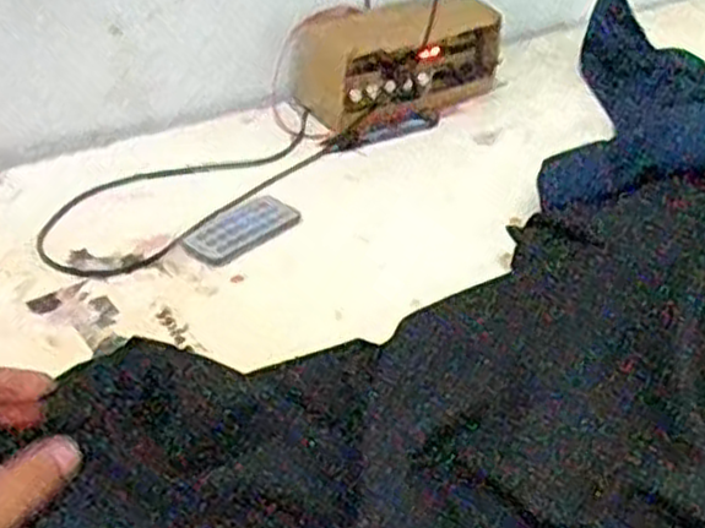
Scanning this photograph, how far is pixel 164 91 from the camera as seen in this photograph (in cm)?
78.5

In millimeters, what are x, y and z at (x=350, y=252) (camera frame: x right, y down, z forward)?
(-1, -8, 646)

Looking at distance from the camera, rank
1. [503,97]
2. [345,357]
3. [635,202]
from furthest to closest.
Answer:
[503,97] → [635,202] → [345,357]

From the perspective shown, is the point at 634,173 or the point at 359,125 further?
the point at 359,125

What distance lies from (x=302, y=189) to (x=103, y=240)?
0.504 feet

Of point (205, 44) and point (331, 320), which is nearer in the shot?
point (331, 320)

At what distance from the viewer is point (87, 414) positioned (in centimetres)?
41.1

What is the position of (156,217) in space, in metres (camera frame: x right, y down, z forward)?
(-0.140, -0.033, 0.675)

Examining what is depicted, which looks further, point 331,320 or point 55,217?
point 55,217

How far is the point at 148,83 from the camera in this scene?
77.8 cm

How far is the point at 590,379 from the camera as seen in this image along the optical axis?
1.549 feet

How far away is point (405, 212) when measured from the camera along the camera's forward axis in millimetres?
691

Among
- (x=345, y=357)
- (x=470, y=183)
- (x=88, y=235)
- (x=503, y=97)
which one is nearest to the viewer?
(x=345, y=357)

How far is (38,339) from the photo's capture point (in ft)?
1.88

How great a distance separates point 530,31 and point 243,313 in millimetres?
524

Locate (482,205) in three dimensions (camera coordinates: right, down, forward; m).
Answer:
(0.103, -0.047, 0.715)

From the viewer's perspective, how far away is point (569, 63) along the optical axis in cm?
91.1

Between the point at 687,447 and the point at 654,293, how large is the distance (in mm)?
101

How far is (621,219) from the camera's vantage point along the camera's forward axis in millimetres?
568

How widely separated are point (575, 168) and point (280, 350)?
24.9 cm

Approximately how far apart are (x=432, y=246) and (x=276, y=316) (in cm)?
13.3

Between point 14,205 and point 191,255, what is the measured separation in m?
0.14

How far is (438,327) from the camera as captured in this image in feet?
1.72
